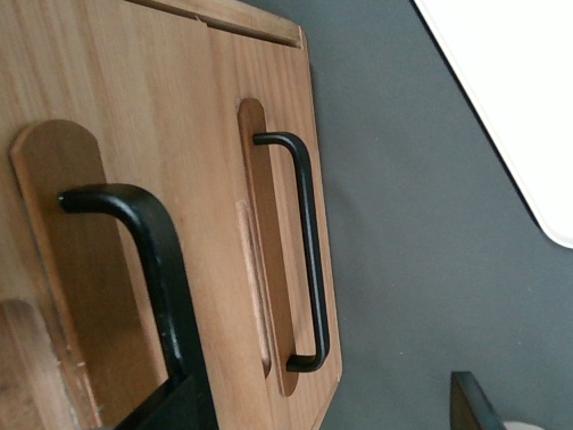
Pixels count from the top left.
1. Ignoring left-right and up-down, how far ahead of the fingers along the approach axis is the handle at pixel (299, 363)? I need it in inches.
6.1 in.
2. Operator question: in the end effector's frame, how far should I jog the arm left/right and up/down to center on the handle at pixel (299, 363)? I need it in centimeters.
Left: 2.3 cm and down: 6.4 cm.
